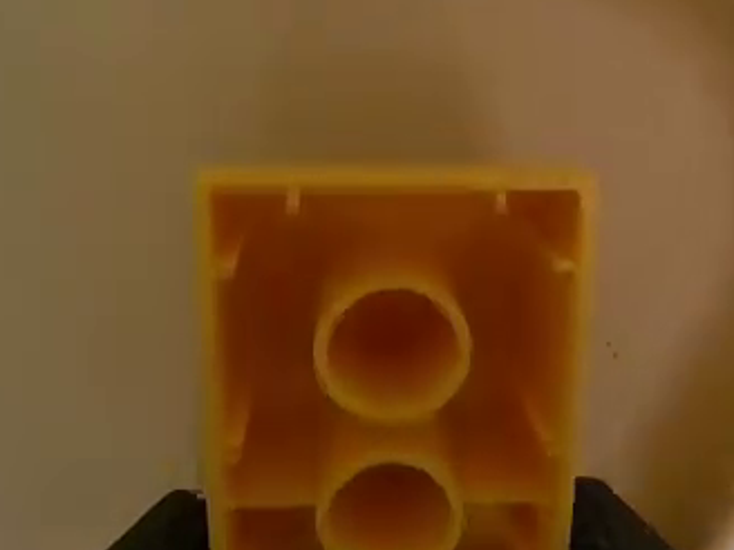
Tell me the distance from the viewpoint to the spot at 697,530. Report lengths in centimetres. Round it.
The spot at 697,530 sits about 11cm away.
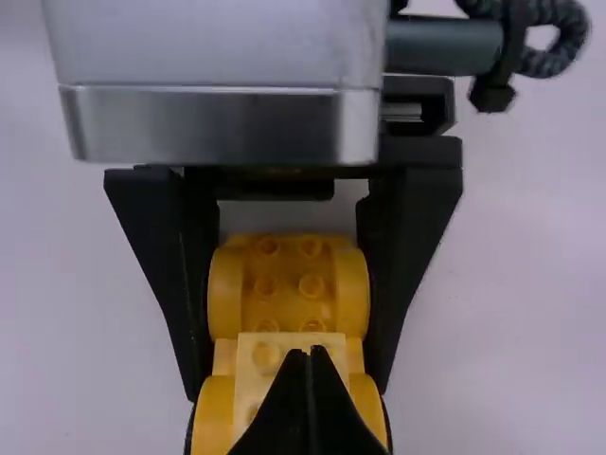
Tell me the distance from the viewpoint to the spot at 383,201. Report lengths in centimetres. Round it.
The spot at 383,201 sits about 12cm away.
